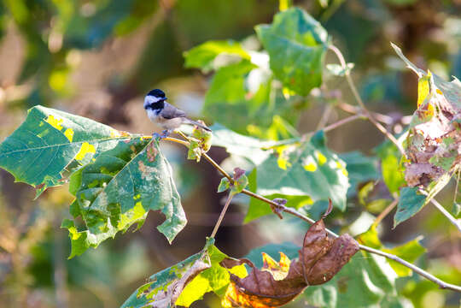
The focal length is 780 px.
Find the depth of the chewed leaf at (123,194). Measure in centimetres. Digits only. 110.9
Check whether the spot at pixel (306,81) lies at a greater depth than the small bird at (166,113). Yes
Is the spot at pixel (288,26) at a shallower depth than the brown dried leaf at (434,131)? No
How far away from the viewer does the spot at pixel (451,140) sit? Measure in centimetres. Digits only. 112.3
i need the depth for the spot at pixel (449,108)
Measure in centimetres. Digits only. 113.8
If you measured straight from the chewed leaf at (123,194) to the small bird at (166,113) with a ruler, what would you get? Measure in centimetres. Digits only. 20.0
